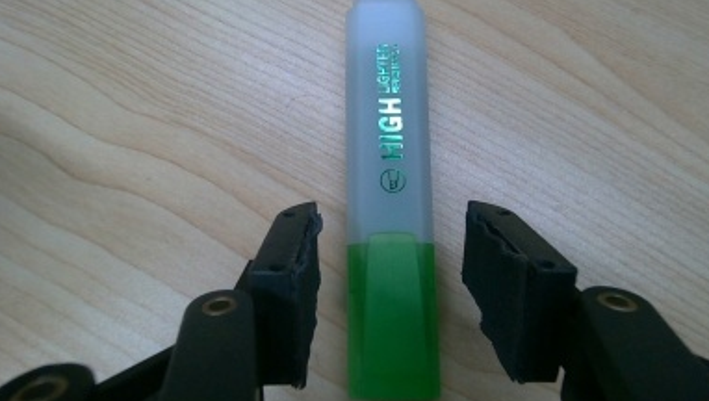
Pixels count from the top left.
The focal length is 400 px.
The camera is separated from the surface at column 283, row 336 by 7.0 centimetres.
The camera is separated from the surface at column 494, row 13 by 14.0 centimetres.
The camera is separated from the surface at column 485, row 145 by 12.8 centimetres.
